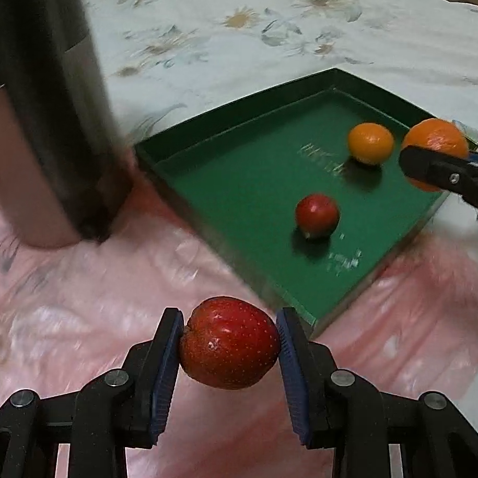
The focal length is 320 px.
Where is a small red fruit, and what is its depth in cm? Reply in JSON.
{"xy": [317, 215], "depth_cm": 21.5}
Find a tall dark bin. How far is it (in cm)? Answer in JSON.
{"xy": [27, 102], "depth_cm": 12.3}
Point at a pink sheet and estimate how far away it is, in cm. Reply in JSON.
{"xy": [16, 300], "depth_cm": 21.0}
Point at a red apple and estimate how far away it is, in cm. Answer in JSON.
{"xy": [229, 342], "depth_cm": 9.7}
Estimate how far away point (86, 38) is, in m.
0.18
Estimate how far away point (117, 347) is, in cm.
18.4
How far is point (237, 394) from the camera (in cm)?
15.8
